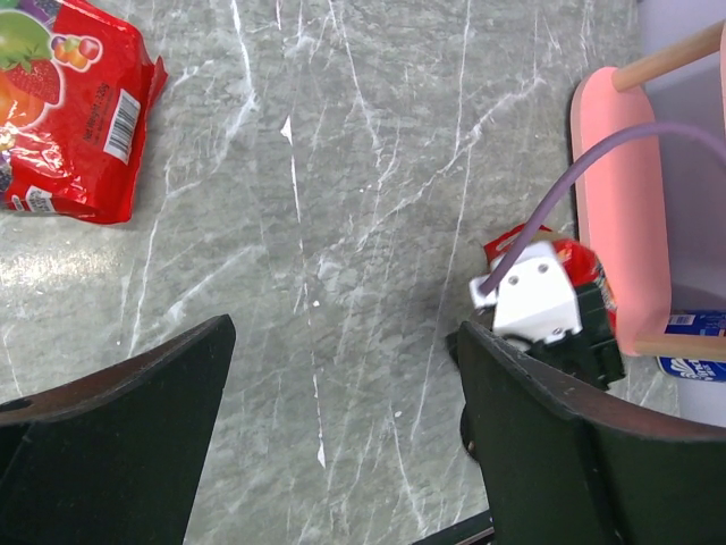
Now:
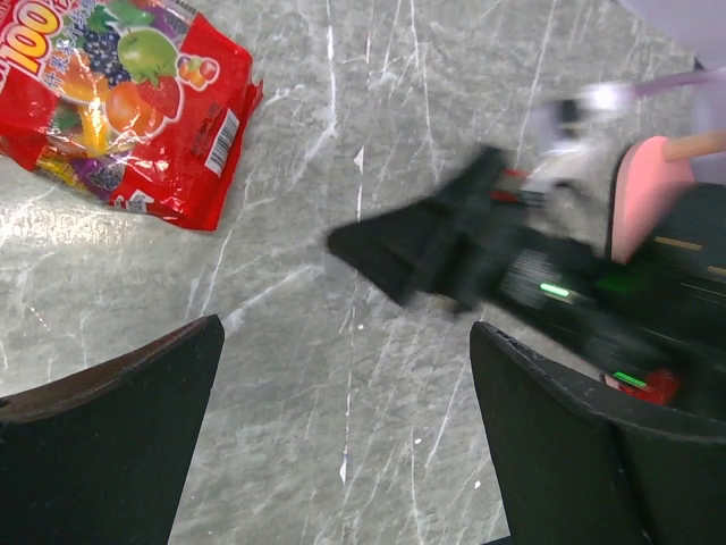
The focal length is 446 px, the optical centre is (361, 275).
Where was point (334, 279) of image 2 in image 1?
[278, 258]
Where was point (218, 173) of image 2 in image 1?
[123, 159]
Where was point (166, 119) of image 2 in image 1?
[47, 106]
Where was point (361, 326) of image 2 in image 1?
[316, 303]
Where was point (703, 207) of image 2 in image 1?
moved
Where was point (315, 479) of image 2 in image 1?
[292, 468]
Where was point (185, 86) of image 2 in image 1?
[64, 69]
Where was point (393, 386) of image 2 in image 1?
[361, 361]
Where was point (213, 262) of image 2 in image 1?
[143, 257]
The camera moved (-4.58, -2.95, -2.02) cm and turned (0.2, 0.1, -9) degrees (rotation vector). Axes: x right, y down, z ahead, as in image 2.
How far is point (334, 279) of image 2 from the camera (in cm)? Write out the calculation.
Same point in image 1: (278, 258)
Lens distortion: small
With the camera's turn undone = (278, 258) rotated by (-0.2, -0.1, 9) degrees = (281, 247)
Disparity in x = 281 − 334 = -53 px
Pixels from centre = 281 − 361 = -80 px
Depth = (focal length × move right − pixels from centre × move ahead) / disparity = (446 × (-4.58) − (-80) × (-2.02)) / (-53) = (-2042.68 − 161.6) / (-53) = -2204.28 / (-53) = 41.6 cm
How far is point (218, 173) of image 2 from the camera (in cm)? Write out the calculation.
Same point in image 1: (123, 159)
Lens distortion: small
With the camera's turn undone = (123, 159) rotated by (-0.2, -0.1, 9) degrees = (143, 125)
Disparity in x = 143 − 218 = -75 px
Pixels from centre = 143 − 361 = -218 px
Depth = (focal length × move right − pixels from centre × move ahead) / disparity = (446 × (-4.58) − (-218) × (-2.02)) / (-75) = (-2042.68 − 440.36) / (-75) = -2483.04 / (-75) = 33.1 cm
